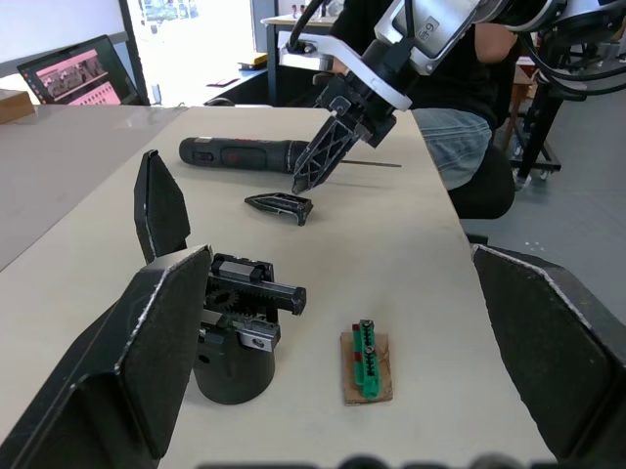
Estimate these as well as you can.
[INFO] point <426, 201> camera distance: 39.2 cm.
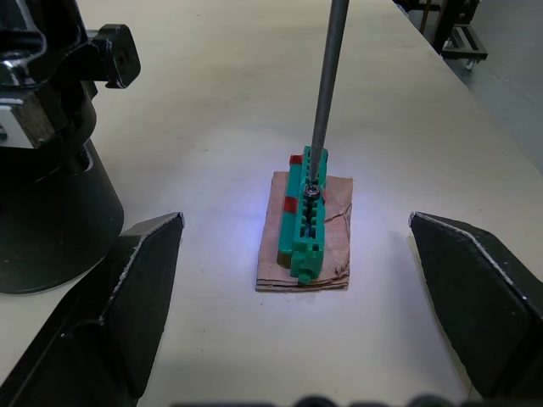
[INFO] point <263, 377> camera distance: 7.8 cm.
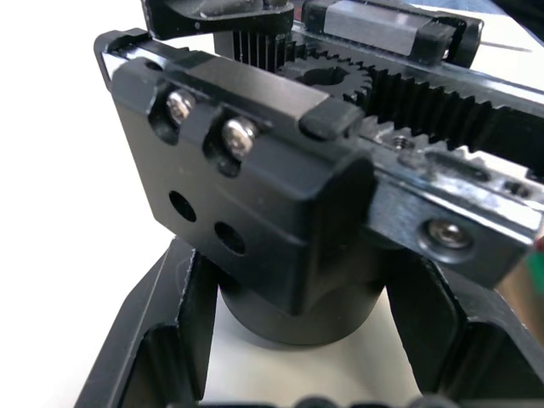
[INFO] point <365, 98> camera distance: 6.1 cm.
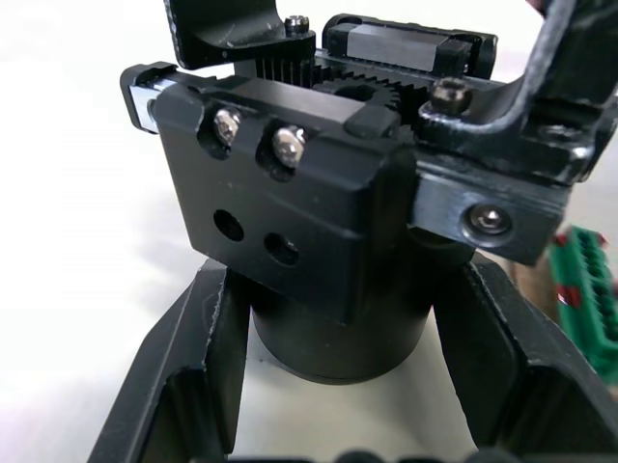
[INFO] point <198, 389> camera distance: 6.0 cm.
